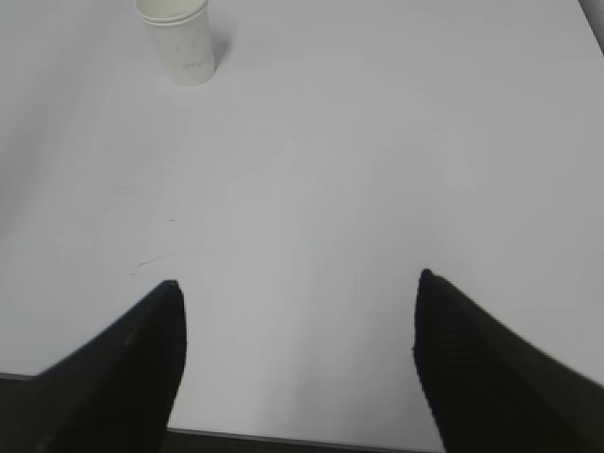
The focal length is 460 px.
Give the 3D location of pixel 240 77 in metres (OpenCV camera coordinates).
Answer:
(-0.072, -0.147, 0.518)

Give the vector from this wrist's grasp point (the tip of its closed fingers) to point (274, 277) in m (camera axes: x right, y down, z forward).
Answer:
(-0.023, 0.029, 0.250)

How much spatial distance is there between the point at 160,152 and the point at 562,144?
383mm

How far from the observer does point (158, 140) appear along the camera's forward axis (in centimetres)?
46.7

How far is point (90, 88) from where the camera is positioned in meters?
0.517

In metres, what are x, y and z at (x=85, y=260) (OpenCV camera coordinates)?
(-0.182, 0.042, 0.388)

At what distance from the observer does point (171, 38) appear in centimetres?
45.5

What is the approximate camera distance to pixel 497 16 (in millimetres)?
563

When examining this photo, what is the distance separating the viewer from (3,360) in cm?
34.1

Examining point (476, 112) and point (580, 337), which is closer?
point (580, 337)

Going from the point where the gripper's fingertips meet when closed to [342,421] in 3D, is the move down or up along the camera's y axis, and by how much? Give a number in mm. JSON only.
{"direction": "down", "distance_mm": 115}

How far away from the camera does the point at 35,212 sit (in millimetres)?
419

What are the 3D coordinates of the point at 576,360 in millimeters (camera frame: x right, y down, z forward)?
(188, 105, 324)

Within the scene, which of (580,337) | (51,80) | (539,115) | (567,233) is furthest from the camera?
(51,80)

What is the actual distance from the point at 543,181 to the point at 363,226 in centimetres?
16.7

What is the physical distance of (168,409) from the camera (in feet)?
0.350

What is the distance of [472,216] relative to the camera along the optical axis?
39.6cm

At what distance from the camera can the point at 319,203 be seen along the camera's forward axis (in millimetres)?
412

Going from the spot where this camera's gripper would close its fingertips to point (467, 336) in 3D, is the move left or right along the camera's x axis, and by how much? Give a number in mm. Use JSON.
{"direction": "right", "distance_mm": 33}

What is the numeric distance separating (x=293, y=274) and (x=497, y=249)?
167mm

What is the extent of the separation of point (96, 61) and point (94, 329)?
33.7cm

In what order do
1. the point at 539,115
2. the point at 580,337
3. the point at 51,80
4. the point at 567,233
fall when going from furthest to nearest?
the point at 51,80, the point at 539,115, the point at 567,233, the point at 580,337

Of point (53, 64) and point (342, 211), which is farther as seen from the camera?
point (53, 64)

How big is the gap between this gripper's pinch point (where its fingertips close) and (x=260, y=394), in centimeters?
22.5

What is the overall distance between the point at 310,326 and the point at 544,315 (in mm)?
172

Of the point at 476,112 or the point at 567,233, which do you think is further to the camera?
the point at 476,112

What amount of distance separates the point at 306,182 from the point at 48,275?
0.229 m
